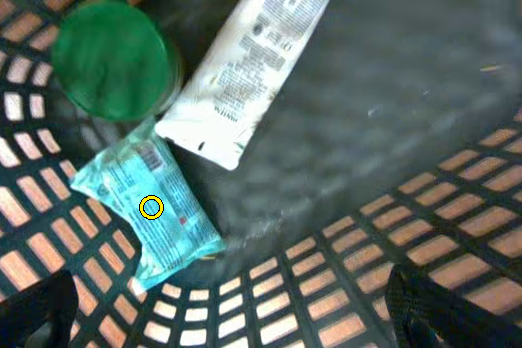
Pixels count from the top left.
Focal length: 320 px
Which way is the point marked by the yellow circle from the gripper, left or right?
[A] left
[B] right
A
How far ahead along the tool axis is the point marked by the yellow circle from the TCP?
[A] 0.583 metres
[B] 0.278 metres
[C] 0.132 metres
C
